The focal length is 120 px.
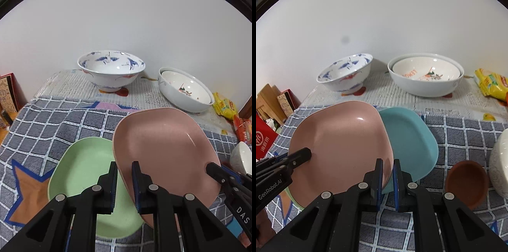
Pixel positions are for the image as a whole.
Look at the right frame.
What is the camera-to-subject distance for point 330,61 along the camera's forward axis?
15.89 inches

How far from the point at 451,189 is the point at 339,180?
147 mm

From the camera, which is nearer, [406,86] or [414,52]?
[406,86]

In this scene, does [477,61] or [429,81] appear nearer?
[429,81]

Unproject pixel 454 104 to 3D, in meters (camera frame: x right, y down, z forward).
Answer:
(0.168, -0.053, 0.240)

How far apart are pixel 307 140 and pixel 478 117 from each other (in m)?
0.34

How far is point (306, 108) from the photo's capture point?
35.1cm

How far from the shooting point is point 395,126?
0.22 meters

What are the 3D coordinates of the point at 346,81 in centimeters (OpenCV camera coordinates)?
(-9.1, -11.2, 27.6)

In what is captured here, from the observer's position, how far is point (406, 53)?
33.8 cm

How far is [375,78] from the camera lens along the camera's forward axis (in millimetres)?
381

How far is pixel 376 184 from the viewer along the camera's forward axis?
77 millimetres

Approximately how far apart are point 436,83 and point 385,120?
0.404ft

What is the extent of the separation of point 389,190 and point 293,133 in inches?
6.52

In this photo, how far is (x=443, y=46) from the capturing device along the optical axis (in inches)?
11.04

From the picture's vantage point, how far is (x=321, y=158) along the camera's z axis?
15.2cm

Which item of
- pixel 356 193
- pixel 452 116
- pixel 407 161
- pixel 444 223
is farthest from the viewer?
pixel 452 116
